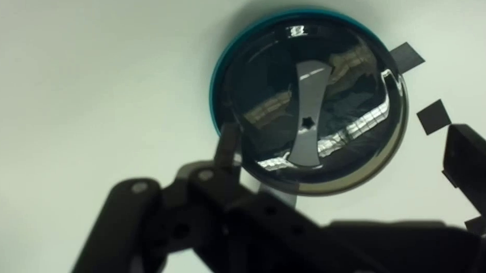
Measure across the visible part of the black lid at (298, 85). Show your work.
Real span ≈ 12.3 cm
Edges: (254, 24), (368, 180)
Span in the image = sqrt((368 - 254)^2 + (180 - 24)^2) = 193 px
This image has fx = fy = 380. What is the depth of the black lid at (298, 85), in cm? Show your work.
Distance from the camera = focal length * real span / span in the image = 380 * 12.3 / 193 = 24.2 cm
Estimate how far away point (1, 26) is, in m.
0.24
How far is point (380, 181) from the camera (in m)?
0.28
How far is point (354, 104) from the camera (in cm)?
22.6
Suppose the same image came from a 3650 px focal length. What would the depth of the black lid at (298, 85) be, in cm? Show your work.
Distance from the camera = focal length * real span / span in the image = 3650 * 12.3 / 193 = 232.6 cm
